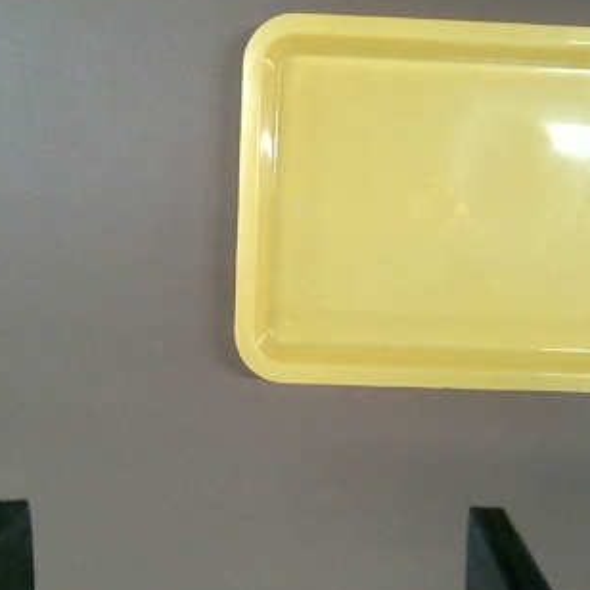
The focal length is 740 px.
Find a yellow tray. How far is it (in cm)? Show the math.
Position in the image: (464, 204)
Edge pixels: (459, 387), (476, 22)
Span in pixels = sqrt((476 - 459)^2 + (387 - 22)^2) = 365 px
Physical span: about 26.4 cm
Depth = focal length * physical span / span in pixels = 740 * 26.4 / 365 = 53.5 cm
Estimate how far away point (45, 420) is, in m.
0.569
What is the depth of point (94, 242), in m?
0.560
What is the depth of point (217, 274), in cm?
56.2
